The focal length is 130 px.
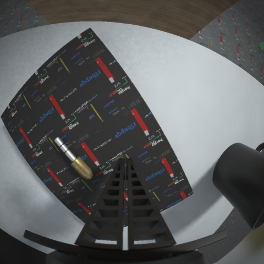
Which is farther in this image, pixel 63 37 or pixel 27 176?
pixel 27 176

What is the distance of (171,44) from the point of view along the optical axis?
127mm

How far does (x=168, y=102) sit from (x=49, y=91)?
131 mm

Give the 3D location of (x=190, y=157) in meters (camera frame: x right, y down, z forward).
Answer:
(0.080, 0.034, 0.163)

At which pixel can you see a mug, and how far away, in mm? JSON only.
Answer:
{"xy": [245, 178], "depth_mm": 109}

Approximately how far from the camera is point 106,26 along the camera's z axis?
0.117 meters

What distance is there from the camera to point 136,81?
13.6 cm

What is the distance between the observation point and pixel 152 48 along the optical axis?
128mm

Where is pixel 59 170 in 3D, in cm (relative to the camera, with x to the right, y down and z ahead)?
(-8.5, 4.6, 13.1)

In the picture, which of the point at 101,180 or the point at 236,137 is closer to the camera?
the point at 101,180

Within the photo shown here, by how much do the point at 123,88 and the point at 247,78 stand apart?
0.681 feet

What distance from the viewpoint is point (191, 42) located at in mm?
127

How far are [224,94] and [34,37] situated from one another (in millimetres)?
276

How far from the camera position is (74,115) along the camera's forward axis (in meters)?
0.119

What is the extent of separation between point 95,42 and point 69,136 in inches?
3.96

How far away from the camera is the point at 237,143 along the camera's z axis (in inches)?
6.39

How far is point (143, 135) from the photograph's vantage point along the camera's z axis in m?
0.128

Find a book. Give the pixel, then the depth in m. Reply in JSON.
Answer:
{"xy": [91, 129], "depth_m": 0.123}

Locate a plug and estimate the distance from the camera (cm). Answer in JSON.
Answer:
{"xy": [76, 161], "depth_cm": 11.8}

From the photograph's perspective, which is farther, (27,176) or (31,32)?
(27,176)
